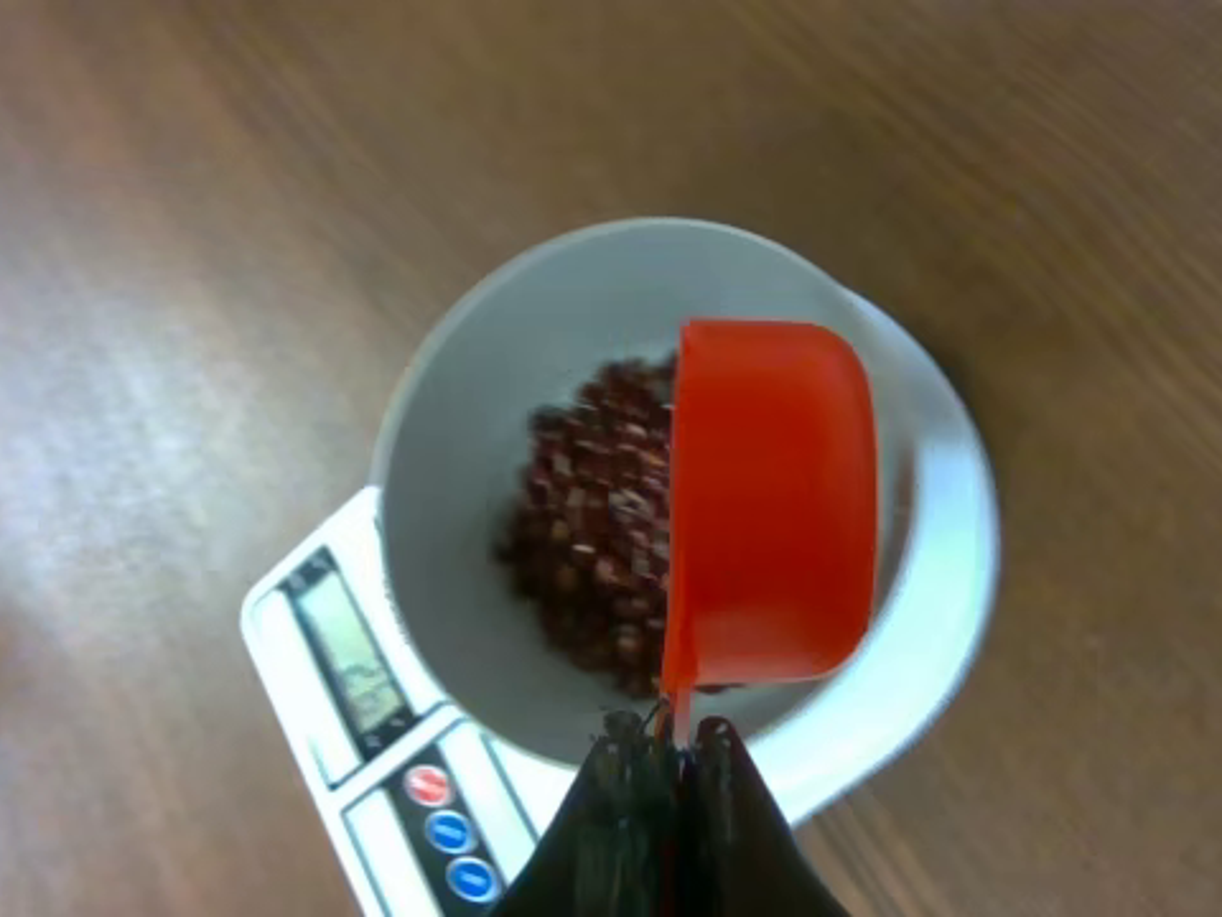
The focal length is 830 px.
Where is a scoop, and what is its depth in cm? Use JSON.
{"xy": [772, 492], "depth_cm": 11.1}
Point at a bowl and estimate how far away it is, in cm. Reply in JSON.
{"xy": [584, 304], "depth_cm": 21.0}
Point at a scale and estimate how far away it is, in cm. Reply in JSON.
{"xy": [439, 801], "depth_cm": 23.7}
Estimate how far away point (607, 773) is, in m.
0.076
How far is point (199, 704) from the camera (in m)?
0.286
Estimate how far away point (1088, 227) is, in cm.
25.2
